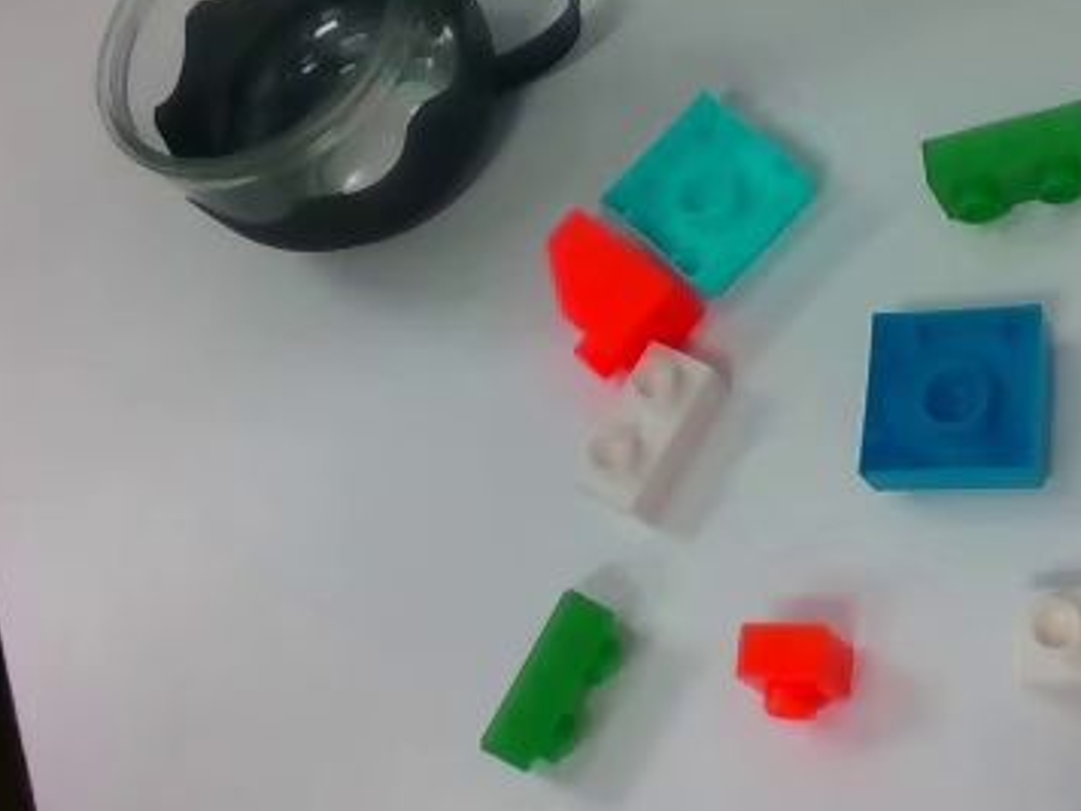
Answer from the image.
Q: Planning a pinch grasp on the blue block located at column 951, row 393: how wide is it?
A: 1.3 inches
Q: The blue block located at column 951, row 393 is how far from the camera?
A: 12.9 inches
